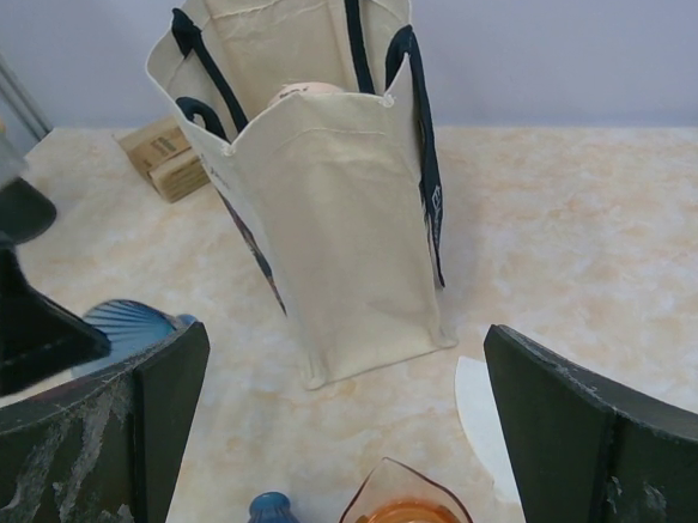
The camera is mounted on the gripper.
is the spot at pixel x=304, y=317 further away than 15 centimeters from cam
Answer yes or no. Yes
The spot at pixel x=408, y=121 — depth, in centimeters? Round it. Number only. 30
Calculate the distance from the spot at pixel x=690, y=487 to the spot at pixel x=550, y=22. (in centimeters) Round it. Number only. 63
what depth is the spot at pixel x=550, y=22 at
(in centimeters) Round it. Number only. 57
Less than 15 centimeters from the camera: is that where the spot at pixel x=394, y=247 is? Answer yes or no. No
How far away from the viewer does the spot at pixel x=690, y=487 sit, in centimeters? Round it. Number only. 6
